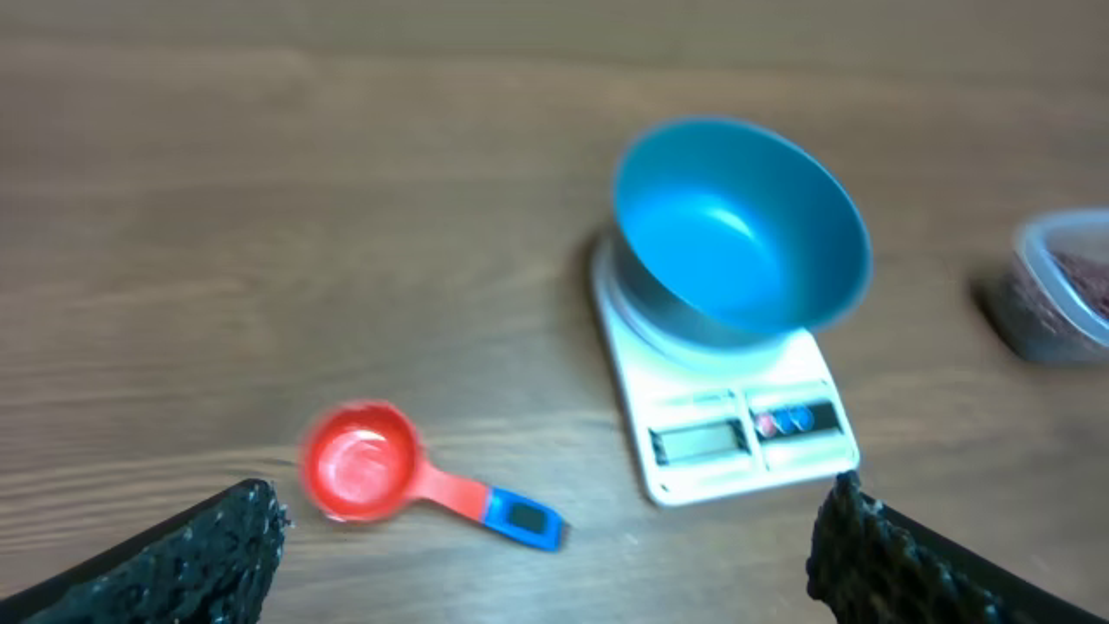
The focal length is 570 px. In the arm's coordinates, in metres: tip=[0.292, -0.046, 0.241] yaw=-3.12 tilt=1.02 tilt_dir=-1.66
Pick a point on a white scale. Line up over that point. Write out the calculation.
White scale: pixel (737, 416)
Spot straight below the gripper: (467, 610)
Offset right in the picture ≈ 0.166 m
Offset up in the picture ≈ 0.116 m
Picture right, in the arm's axes = (cos(yaw), sin(yaw)) = (cos(-3.12), sin(-3.12)) = (-1.000, -0.022)
Picture up, in the arm's axes = (-sin(yaw), cos(yaw)) = (0.022, -1.000)
Move = offset right × picture right + offset up × picture up = 0.166 × (-1.000, -0.022) + 0.116 × (0.022, -1.000) = (-0.163, -0.120) m
New position = tip + move = (0.292, -0.046) + (-0.163, -0.120) = (0.129, -0.166) m
Length of the move = √((-0.163)² + (-0.120)²) = 0.202 m
Lined up before moving (within 0.02 m)? 0.202 ≥ 0.02, so no
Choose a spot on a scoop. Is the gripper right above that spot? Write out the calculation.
Scoop: pixel (368, 470)
Spot straight below the gripper: (467, 610)
Offset right in the picture ≈ -0.064 m
Offset up in the picture ≈ 0.069 m
Picture right, in the arm's axes = (cos(yaw), sin(yaw)) = (cos(-3.12), sin(-3.12)) = (-1.000, -0.022)
Picture up, in the arm's axes = (-sin(yaw), cos(yaw)) = (0.022, -1.000)
Move = offset right × picture right + offset up × picture up = -0.064 × (-1.000, -0.022) + 0.069 × (0.022, -1.000) = (0.066, -0.068) m
New position = tip + move = (0.292, -0.046) + (0.066, -0.068) = (0.358, -0.114) m
Length of the move = √(0.066² + (-0.068)²) = 0.095 m
Lined up (within 0.02 m)? 0.095 ≥ 0.02, so no
